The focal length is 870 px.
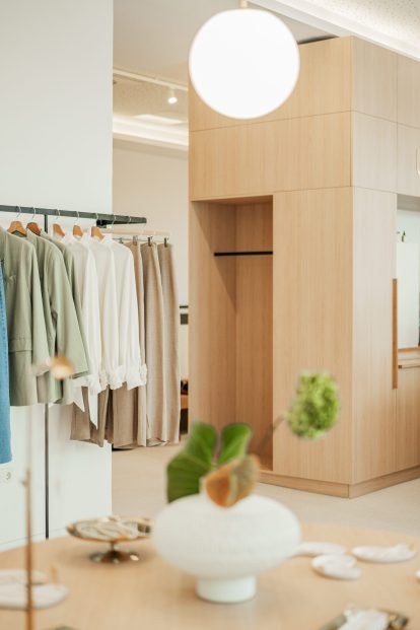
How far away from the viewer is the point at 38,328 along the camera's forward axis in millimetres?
3961

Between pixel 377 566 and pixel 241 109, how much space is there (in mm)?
1190

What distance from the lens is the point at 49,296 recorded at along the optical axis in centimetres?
406

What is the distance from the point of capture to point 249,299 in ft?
22.4

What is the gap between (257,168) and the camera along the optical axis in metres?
6.16

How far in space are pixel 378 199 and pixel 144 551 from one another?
14.1 ft

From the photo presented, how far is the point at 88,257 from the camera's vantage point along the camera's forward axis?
14.0ft

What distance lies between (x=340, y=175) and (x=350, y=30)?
1.26 m

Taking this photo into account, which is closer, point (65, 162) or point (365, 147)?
point (65, 162)

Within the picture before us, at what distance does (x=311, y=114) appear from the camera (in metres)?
5.93

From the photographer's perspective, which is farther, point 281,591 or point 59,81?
point 59,81

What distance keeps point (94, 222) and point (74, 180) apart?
0.26 m

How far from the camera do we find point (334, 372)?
5883 millimetres

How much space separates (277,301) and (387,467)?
1394 millimetres

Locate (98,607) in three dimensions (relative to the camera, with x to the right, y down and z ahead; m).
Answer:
(-0.23, 0.60, 1.79)

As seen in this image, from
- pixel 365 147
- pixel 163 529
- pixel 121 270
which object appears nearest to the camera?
pixel 163 529

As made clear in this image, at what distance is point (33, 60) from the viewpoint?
449 cm

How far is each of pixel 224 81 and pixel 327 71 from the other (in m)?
3.85

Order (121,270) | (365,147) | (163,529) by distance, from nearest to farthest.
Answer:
(163,529) < (121,270) < (365,147)

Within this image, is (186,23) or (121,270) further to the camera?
(186,23)

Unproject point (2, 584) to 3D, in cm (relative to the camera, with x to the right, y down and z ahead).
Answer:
(-45, 59, 191)

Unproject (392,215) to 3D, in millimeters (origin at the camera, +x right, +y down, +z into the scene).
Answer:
(1281, -699, 6137)

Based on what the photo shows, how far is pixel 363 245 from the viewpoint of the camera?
5.88 meters
